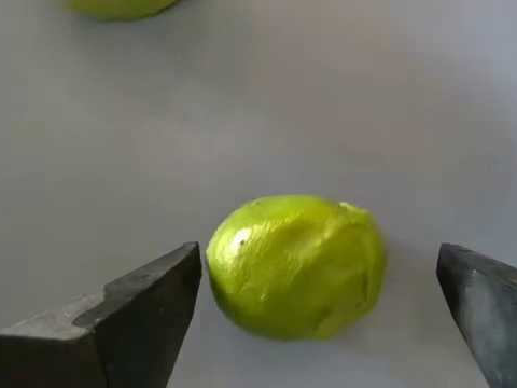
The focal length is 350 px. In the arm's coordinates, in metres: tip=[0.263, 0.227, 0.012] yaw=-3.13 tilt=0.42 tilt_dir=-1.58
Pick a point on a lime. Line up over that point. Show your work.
Lime: at (297, 267)
Spot straight below the gripper: (321, 258)
Offset right in the image ≈ -0.008 m
Offset up in the image ≈ -0.001 m
Image right, in the arm's axes = (cos(yaw), sin(yaw)) = (cos(-3.13), sin(-3.13)) = (-1.000, -0.012)
Image up, in the arm's axes = (-sin(yaw), cos(yaw)) = (0.012, -1.000)
Move = offset right × image right + offset up × image up = -0.008 × (-1.000, -0.012) + (-0.001) × (0.012, -1.000) = (0.008, 0.001) m
Target = tip + move = (0.263, 0.227) + (0.008, 0.001) = (0.271, 0.228) m
Distance to move = √(0.008² + 0.001²) = 0.008 m
Lined up before the move (within 0.02 m)? 0.008 < 0.02, so yes
